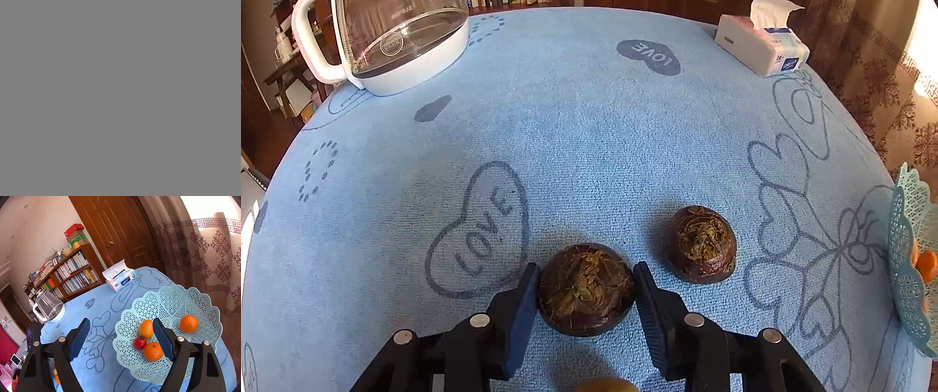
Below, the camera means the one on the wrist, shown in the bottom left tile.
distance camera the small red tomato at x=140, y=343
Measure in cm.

about 17.3 centimeters

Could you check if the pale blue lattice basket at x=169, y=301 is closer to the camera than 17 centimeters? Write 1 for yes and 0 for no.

0

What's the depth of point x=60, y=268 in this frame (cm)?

about 130.8 centimeters

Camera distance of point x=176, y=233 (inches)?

about 23.4 inches

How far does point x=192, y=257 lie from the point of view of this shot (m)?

about 0.624 meters

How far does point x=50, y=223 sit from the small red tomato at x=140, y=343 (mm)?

about 1937 millimeters

